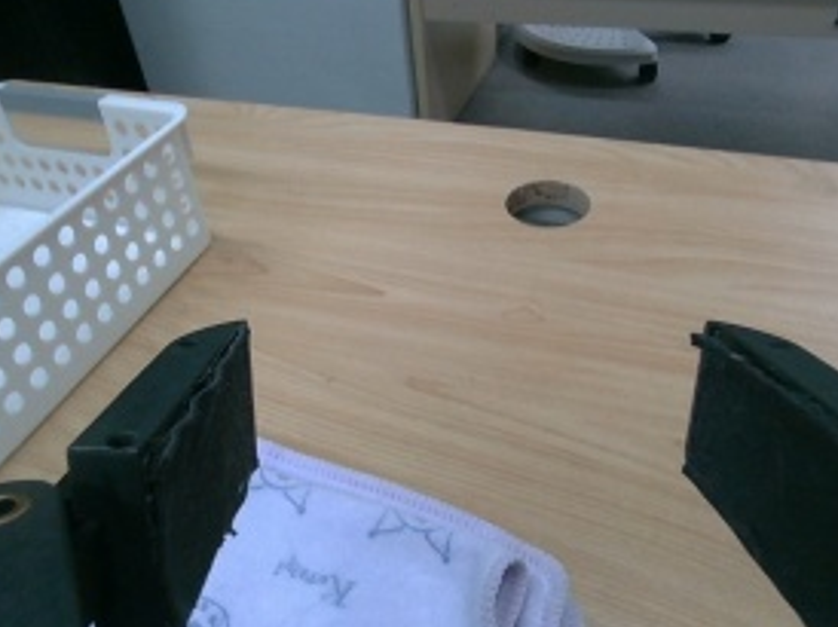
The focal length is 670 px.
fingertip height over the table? 14.2 cm
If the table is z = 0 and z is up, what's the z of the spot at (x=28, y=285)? 6.2 cm
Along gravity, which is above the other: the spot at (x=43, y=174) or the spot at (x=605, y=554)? the spot at (x=43, y=174)
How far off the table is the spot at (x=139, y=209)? 5.3 cm
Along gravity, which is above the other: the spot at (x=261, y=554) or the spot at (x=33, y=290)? the spot at (x=33, y=290)
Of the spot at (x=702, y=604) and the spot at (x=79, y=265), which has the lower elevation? the spot at (x=702, y=604)
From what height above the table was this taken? 22.4 cm
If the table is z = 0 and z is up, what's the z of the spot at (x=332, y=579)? 2.6 cm
